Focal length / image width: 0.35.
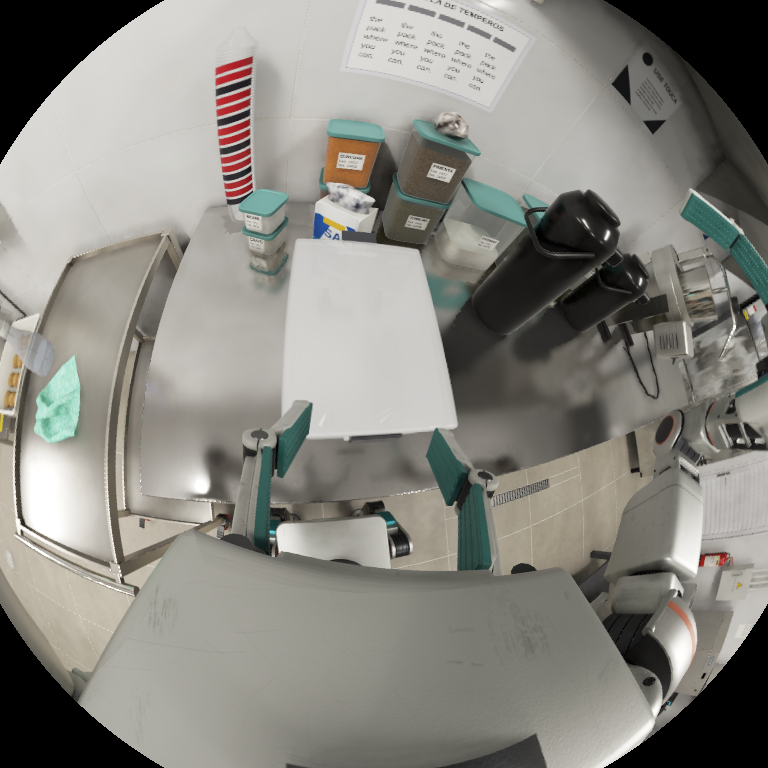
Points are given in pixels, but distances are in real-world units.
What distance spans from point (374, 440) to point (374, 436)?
1.5 centimetres

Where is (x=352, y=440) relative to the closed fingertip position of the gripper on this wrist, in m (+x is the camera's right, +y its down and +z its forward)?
(-0.027, 0.026, 0.121)

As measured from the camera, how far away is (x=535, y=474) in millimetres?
1473

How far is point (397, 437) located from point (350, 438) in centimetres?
5.4

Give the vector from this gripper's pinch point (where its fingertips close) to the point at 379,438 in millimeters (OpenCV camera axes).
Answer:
(3, 24, 127)

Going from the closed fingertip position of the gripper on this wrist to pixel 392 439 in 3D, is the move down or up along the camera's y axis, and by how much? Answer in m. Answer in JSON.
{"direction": "down", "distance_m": 0.030}

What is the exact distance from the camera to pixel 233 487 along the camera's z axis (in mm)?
343

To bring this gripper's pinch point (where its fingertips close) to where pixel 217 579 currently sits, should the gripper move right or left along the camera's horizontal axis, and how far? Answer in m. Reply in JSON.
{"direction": "left", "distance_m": 0.021}

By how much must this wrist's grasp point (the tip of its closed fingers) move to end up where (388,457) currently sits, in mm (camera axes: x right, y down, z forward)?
(15, 83, 255)

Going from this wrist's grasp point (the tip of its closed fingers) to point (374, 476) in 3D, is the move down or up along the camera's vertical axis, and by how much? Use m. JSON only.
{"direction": "down", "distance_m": 0.111}

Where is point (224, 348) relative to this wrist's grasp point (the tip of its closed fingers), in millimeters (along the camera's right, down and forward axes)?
(-270, -99, 237)

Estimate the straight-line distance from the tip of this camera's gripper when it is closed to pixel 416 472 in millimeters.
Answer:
288

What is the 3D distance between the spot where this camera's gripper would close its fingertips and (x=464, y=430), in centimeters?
34.7

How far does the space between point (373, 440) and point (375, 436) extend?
0.014 meters

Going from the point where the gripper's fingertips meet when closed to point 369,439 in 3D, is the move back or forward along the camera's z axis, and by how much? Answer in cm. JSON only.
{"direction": "forward", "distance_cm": 12.5}

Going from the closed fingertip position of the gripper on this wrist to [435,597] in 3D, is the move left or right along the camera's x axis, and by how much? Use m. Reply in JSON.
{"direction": "right", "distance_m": 0.018}

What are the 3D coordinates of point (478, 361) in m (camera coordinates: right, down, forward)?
(0.197, -0.047, 0.532)

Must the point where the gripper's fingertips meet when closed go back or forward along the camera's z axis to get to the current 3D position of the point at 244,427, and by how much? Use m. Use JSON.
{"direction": "forward", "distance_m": 0.209}

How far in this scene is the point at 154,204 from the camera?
0.406 meters

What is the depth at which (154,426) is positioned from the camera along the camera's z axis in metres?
0.330
